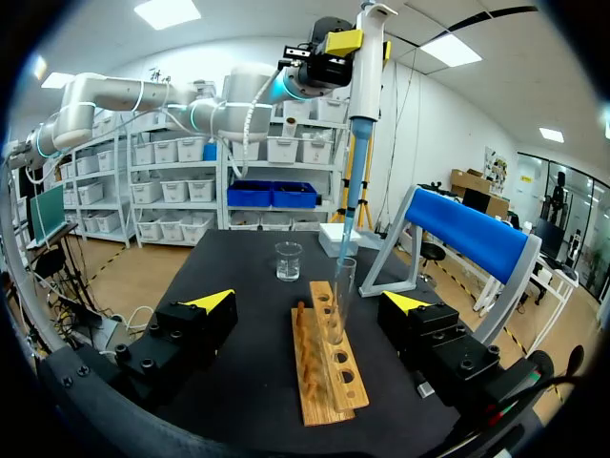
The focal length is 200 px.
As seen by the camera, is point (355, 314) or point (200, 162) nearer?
point (355, 314)

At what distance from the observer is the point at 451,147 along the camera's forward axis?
2537mm

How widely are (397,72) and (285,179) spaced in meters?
2.237

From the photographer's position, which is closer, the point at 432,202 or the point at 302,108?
the point at 432,202

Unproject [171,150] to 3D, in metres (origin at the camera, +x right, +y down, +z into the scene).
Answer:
(-1.364, -0.723, 1.550)

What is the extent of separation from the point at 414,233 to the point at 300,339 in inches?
13.14

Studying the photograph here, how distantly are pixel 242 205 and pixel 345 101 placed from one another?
1.392 meters

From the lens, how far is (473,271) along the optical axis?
1578 millimetres

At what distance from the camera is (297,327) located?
338mm

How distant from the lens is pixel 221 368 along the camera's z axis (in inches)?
9.35

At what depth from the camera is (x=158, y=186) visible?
1.804 metres

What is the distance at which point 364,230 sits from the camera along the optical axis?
30.58 inches

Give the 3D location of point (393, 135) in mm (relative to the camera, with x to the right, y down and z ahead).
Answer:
(1123, -1183, 2342)

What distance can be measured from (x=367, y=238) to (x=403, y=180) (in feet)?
7.614

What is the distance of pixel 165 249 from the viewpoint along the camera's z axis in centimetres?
186.8

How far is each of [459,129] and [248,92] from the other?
3.690m

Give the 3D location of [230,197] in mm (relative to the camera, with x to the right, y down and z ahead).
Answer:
(-725, -244, 1740)

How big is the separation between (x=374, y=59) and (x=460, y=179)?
330.5 cm

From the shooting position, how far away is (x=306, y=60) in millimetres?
190

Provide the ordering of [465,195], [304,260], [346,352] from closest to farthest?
[346,352]
[304,260]
[465,195]

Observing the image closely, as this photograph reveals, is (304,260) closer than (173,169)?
Yes

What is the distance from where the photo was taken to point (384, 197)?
103.48 inches

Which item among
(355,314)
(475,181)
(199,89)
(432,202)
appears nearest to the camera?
(432,202)
